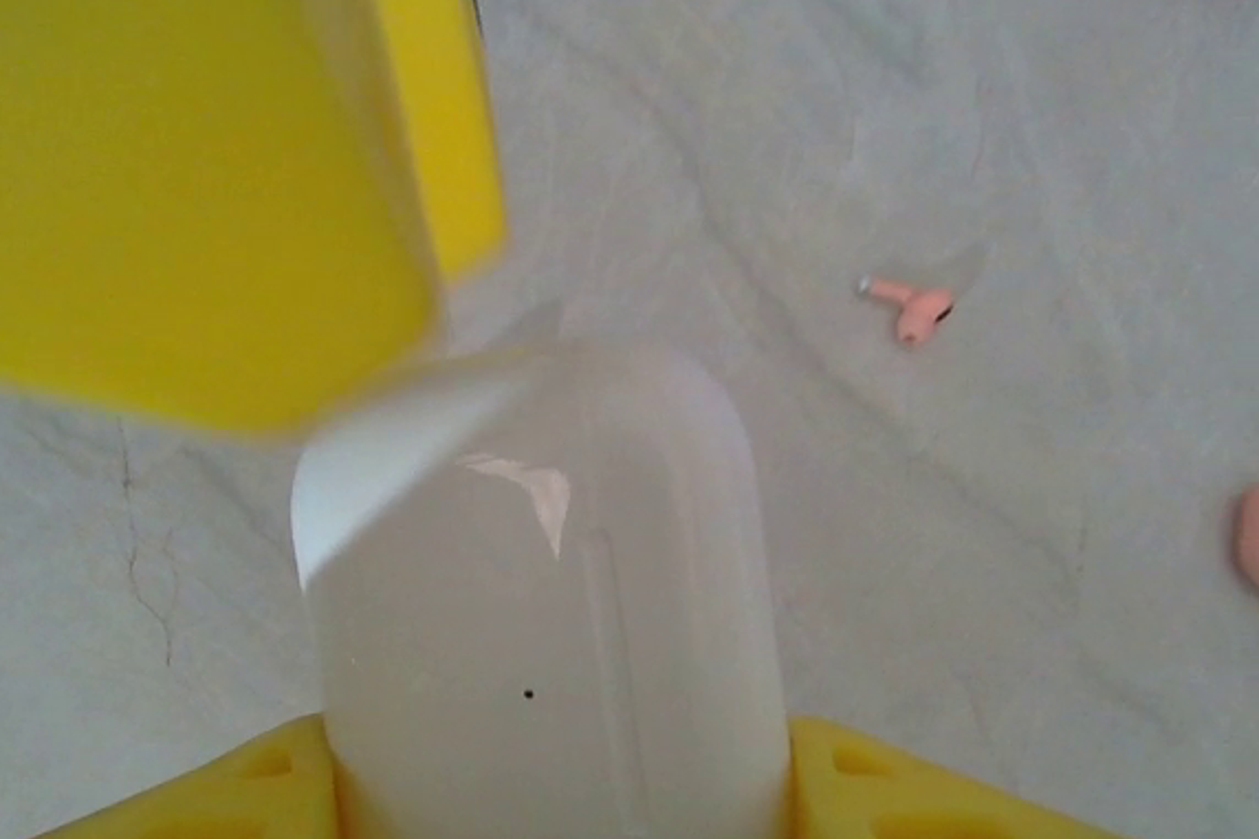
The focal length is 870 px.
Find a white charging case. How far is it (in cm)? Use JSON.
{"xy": [531, 536], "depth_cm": 7.6}
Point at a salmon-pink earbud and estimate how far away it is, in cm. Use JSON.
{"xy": [927, 309], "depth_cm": 29.9}
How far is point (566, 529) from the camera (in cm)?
7.6
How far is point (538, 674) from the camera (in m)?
0.075
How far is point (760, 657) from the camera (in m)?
0.078
